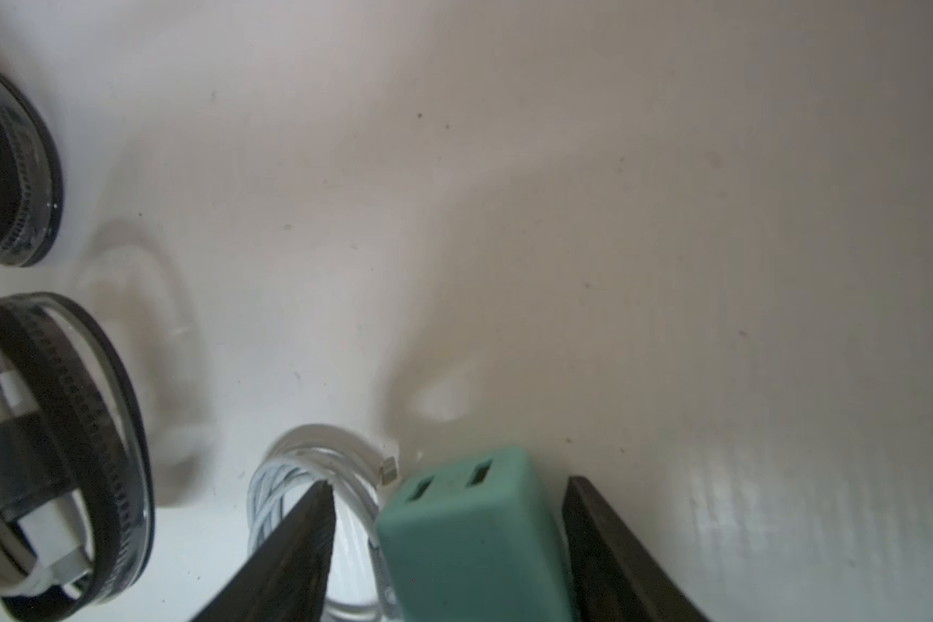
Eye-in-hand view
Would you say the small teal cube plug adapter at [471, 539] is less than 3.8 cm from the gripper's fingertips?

Yes.

